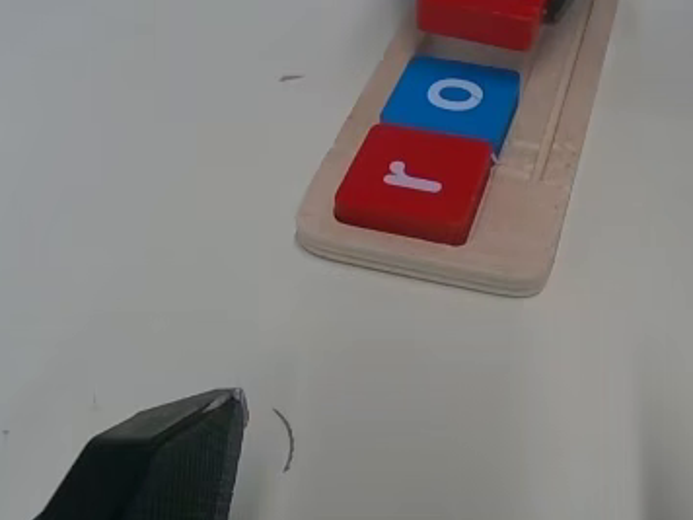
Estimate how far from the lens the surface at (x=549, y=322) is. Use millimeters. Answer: I'd say 161 mm.
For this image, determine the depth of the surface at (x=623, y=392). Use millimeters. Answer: Depth: 146 mm.
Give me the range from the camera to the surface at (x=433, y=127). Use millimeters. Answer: 179 mm, roughly.
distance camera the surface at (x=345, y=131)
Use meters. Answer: About 0.193 m.
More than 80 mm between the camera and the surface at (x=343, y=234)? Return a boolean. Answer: true
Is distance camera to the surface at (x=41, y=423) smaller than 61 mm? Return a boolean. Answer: false
